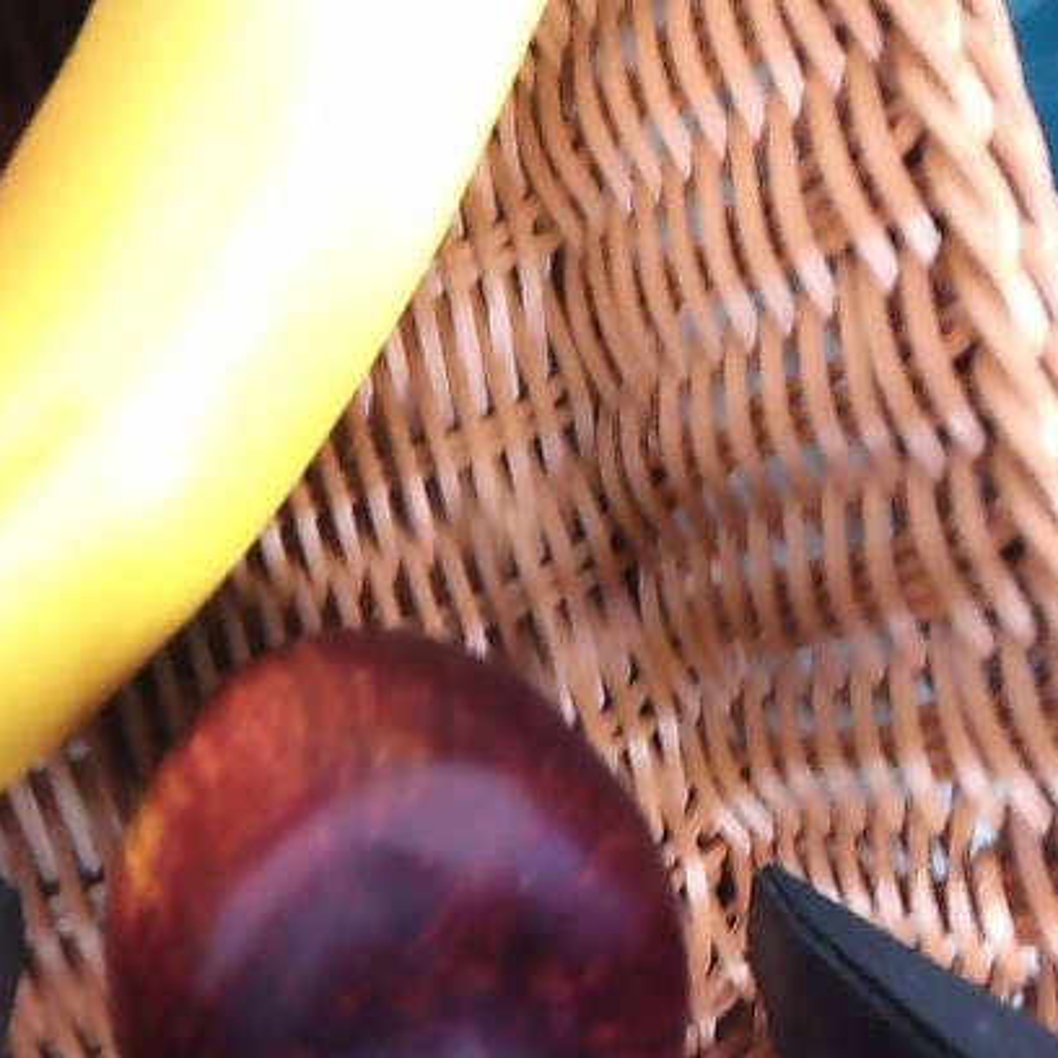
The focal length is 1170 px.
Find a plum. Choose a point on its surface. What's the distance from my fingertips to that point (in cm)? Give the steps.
Where the fingertips would meet: at (399, 906), depth ≈ 12.3 cm
Plum: at (403, 942), depth ≈ 10.0 cm
Ahead = object depth - fingertip depth = 10.0 - 12.3 = -2.3 cm
Right of the fingertips ≈ 0.0 cm
Down from the fingertips ≈ -0.3 cm
Distance = √(ahead² + right² + down²) = √((-2.3)² + 0.0² + (-0.3)²) = 2.3 cm
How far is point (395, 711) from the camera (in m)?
0.109
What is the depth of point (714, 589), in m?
0.155
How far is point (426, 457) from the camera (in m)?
0.163
